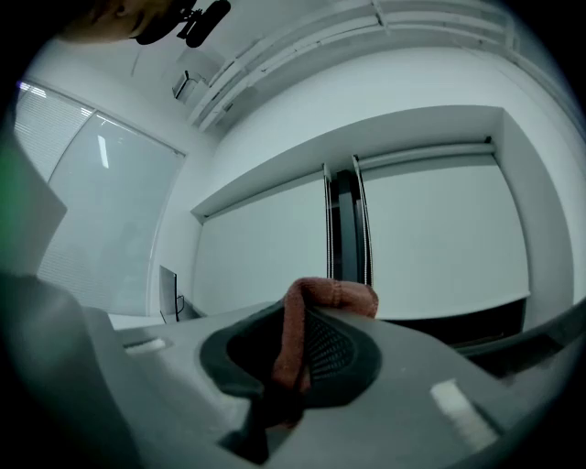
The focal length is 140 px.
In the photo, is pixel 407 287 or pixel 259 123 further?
pixel 259 123

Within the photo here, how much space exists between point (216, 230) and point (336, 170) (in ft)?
3.187

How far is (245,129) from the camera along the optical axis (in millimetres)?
1005

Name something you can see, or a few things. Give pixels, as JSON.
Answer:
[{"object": "cloth", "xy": [315, 301]}]

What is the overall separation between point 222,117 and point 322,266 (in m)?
2.148

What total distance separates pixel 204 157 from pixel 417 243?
1.956 metres

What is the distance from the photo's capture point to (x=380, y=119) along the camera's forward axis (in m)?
0.367

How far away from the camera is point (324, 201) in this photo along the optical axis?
0.578 m

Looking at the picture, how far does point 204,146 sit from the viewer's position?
1.322 m

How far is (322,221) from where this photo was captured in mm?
559

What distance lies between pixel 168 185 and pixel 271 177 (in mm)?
1161

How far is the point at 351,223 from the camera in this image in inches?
22.43

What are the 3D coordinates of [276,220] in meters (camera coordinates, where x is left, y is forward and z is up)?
(0.088, 0.700, 0.065)

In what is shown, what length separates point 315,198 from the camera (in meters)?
0.607

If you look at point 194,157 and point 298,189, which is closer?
point 298,189

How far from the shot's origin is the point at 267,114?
0.868 meters

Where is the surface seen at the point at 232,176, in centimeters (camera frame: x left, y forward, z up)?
(38.6, 79.8, 35.8)

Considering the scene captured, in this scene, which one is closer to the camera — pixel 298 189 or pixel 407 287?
pixel 407 287
